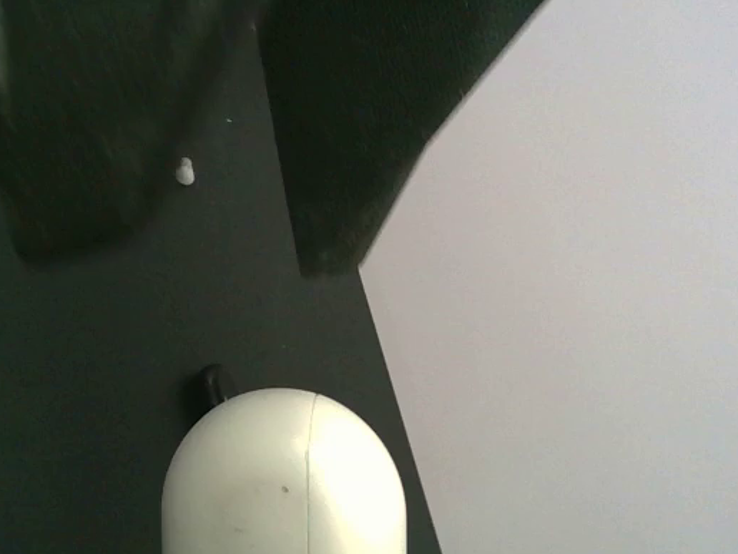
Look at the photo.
From where the camera stands, is point (281, 355) or the smooth white oval charging case at (285, 516) closer?
smooth white oval charging case at (285, 516)

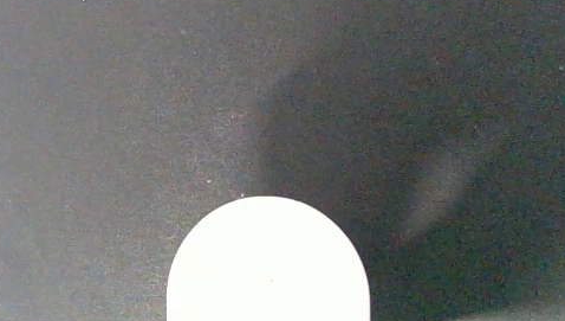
From where the camera stands, is point (19, 245) or point (351, 110) closer?
point (351, 110)

